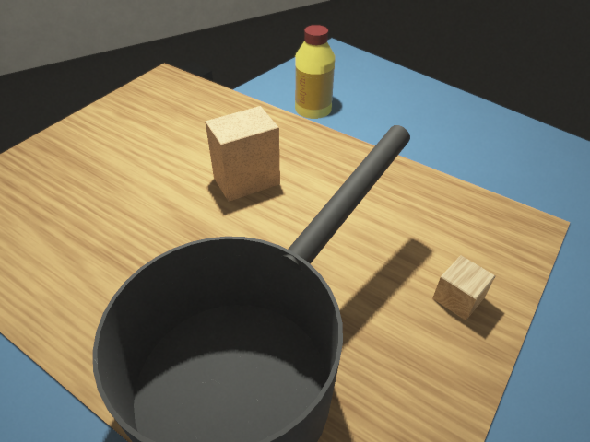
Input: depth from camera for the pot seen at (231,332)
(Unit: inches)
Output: In this image, the depth of the pot seen at (231,332) is roughly 16.9 inches.
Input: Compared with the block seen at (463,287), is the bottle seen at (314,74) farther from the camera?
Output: Yep
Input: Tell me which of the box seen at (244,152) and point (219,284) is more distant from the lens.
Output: Checking the box seen at (244,152) against point (219,284), the farther from the camera turns out to be the box seen at (244,152).
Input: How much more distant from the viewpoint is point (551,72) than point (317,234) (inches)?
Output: The front-to-back separation from point (317,234) back to point (551,72) is 86.4 inches.
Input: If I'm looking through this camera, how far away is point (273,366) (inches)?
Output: The depth at point (273,366) is 16.0 inches.
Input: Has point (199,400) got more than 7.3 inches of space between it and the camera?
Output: Yep
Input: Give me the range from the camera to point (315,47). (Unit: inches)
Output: Seen from the camera, point (315,47) lies at a depth of 24.0 inches.
